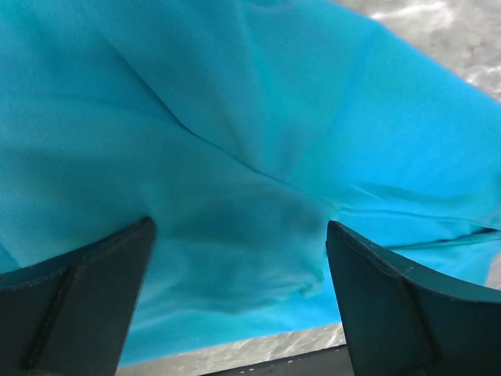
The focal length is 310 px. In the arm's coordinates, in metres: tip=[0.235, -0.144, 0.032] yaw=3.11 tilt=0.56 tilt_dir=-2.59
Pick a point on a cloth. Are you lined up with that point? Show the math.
Cloth: at (246, 123)
Going straight down, the gripper lands at: (224, 209)
Error right in the image ~ 0.013 m
Error up in the image ~ 0.043 m
Image right, in the arm's axes = (cos(yaw), sin(yaw)) = (cos(3.11), sin(3.11)) = (-1.000, 0.032)
Image up, in the arm's axes = (-sin(yaw), cos(yaw)) = (-0.032, -1.000)
Move = error right * image right + error up * image up = 0.013 * (-1.000, 0.032) + 0.043 * (-0.032, -1.000) = (-0.014, -0.043) m
New position = tip + move = (0.235, -0.144) + (-0.014, -0.043) = (0.221, -0.187) m
Length of the move = sqrt((-0.014)**2 + (-0.043)**2) = 0.045 m
Lined up (within 0.02 m)? 0.045 >= 0.02, so no
